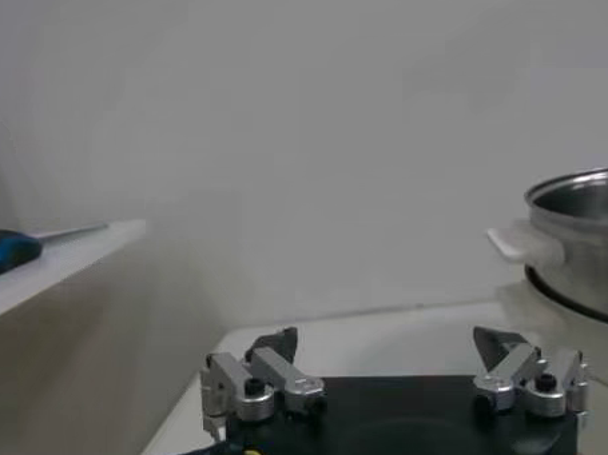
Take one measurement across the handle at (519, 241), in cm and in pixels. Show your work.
Actual size: about 6.6 cm
Endpoints: (487, 236), (563, 248)
Size in the image = sqrt((563 - 487)^2 + (248 - 236)^2) = 77 px
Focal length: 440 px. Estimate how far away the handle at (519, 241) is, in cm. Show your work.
Distance from the camera = focal length * actual size / size in the image = 440 * 6.6 / 77 = 37.7 cm
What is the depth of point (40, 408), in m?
0.78
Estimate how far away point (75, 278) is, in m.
0.71
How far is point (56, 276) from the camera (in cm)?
42.8
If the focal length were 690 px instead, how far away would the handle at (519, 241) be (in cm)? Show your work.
Distance from the camera = focal length * actual size / size in the image = 690 * 6.6 / 77 = 59.1 cm
